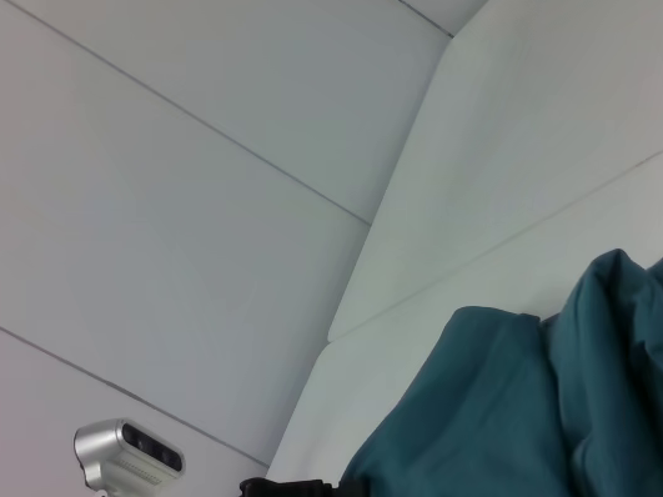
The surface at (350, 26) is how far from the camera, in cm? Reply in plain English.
In this image, the depth of the surface at (350, 26) is roughly 123.1 cm.

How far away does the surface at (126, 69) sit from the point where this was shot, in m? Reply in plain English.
From the lens, the surface at (126, 69) is about 1.066 m away.

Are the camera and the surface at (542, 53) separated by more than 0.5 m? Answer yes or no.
Yes

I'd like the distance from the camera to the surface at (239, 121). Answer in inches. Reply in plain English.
The z-distance from the camera to the surface at (239, 121) is 44.0 in.

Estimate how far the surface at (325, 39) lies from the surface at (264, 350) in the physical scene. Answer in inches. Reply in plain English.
As the crow flies, the surface at (264, 350) to the surface at (325, 39) is 19.8 in.

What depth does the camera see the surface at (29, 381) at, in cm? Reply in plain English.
The camera sees the surface at (29, 381) at a depth of 92.9 cm.

